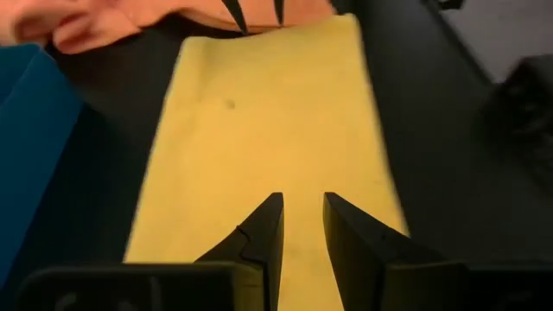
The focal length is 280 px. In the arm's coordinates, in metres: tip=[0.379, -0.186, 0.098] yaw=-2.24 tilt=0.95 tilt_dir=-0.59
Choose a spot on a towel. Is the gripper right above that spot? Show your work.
Towel: at (267, 120)
Where the gripper would land: (308, 269)
Gap right in the image: about -0.033 m
Gap up in the image: about 0.136 m
Image right, in the arm's axes = (cos(yaw), sin(yaw)) = (cos(-2.24), sin(-2.24)) = (-0.620, -0.784)
Image up, in the arm's axes = (-sin(yaw), cos(yaw)) = (0.784, -0.620)
Move = gap right * image right + gap up * image up = -0.033 * (-0.620, -0.784) + 0.136 * (0.784, -0.620) = (0.127, -0.058) m
New position = tip + move = (0.379, -0.186) + (0.127, -0.058) = (0.506, -0.244) m
Distance to move = sqrt(0.127^2 + (-0.058)^2) = 0.140 m
Lined up (within 0.02 m)? 0.140 >= 0.02, so no
